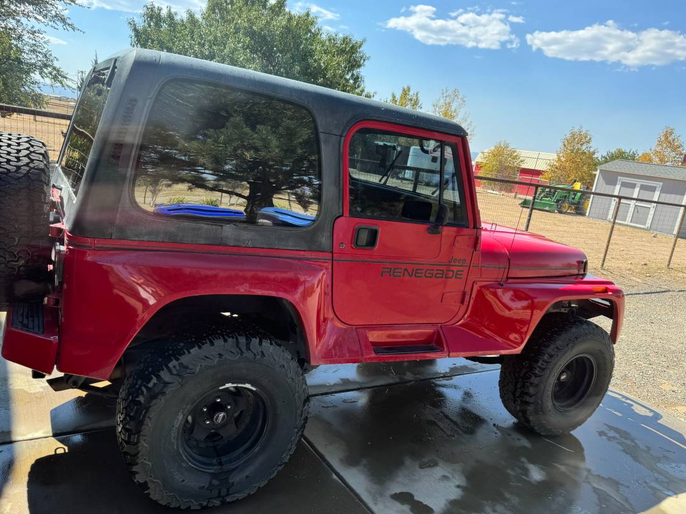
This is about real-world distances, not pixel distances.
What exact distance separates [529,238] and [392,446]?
6.14 feet

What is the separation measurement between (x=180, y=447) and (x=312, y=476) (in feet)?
2.83

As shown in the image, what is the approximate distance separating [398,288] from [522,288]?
3.24ft

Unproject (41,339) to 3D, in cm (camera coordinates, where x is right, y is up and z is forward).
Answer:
(-129, -35, 205)

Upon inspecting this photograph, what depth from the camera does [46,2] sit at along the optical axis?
12430 mm

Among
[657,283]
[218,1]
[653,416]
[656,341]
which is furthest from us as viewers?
[218,1]

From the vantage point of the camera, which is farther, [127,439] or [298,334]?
[298,334]

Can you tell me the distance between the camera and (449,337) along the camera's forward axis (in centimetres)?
318

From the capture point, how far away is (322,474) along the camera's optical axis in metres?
2.83

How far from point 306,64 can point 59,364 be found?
18355 mm

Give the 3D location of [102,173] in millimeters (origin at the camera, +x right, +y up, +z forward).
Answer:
(-1017, 355, 2039)

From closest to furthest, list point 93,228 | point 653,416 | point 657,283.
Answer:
point 93,228 → point 653,416 → point 657,283

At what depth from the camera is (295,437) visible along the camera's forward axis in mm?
2579

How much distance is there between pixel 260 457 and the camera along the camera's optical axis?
2517mm

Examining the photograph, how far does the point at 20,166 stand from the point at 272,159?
1.11 meters

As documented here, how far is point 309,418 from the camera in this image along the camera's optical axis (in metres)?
3.43

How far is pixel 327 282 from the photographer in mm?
2606

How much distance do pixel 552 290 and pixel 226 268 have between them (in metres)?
2.32

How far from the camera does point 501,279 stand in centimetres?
331

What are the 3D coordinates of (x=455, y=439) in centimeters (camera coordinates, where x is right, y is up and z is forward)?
(80, -130, 346)

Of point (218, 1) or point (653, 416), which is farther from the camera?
point (218, 1)

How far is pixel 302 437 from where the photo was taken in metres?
3.16

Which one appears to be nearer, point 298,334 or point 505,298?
point 298,334
